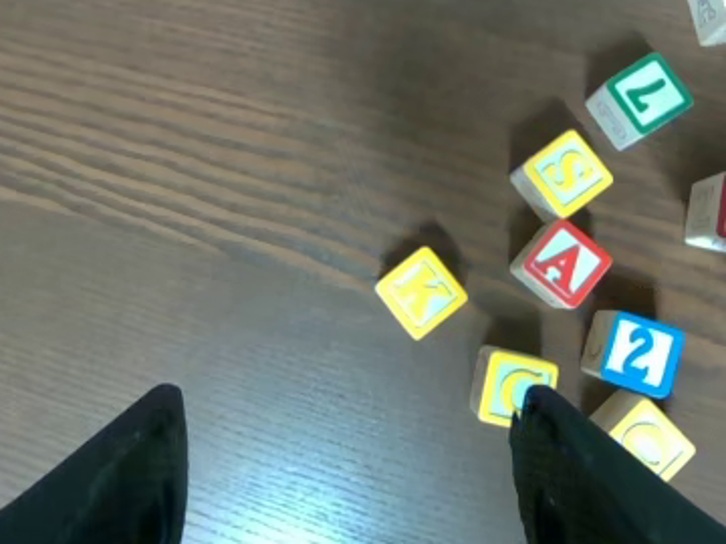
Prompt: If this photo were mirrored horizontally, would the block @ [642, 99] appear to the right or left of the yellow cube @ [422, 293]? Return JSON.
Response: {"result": "left"}

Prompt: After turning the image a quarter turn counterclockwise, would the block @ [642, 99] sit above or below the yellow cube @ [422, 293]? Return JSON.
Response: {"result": "above"}

